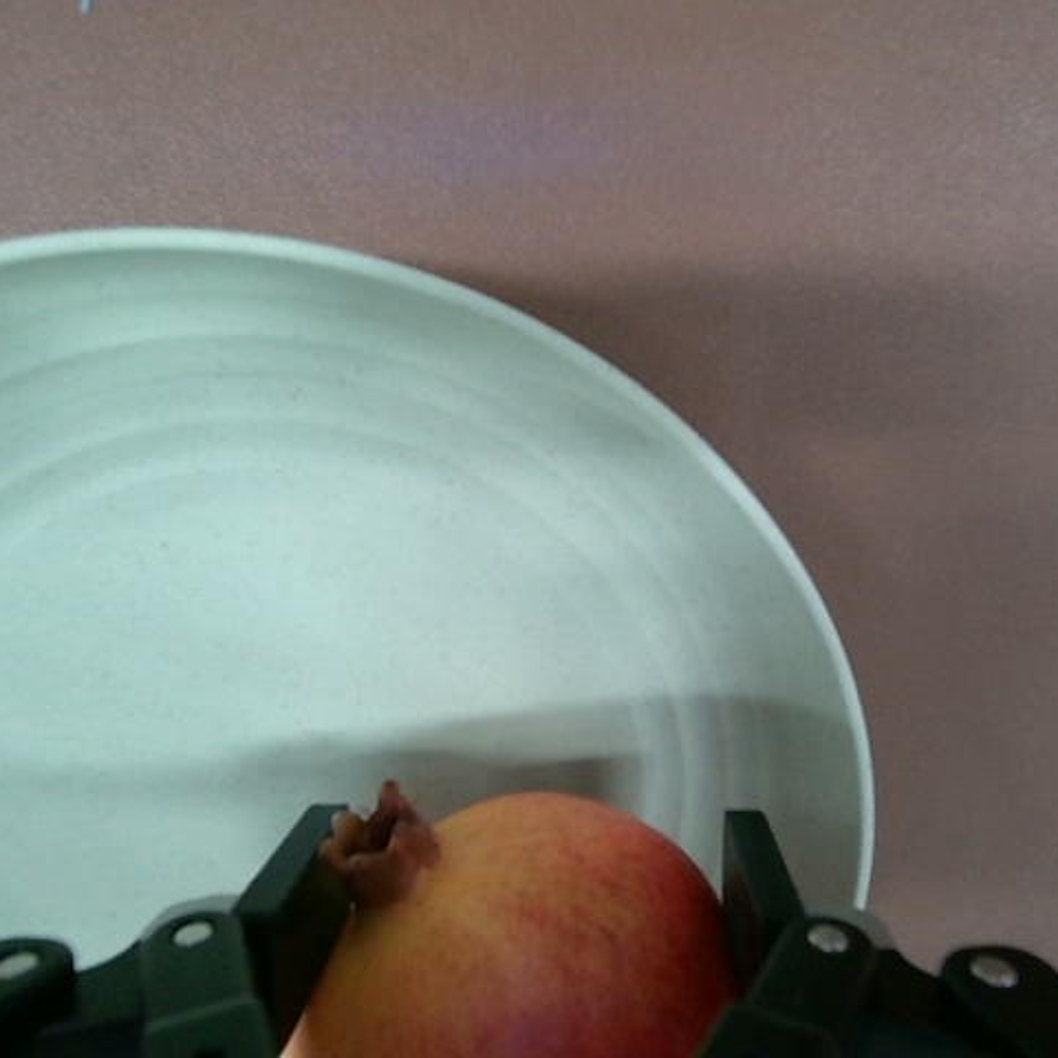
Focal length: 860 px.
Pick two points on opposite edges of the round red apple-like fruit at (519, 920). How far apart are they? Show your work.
True span ≈ 5.8 cm
Opposite edges: (349, 920), (721, 920)
Span in pixels = 721 − 349 = 372 px
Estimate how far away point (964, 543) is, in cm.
17.4
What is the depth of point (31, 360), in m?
0.137
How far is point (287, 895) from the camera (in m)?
0.124
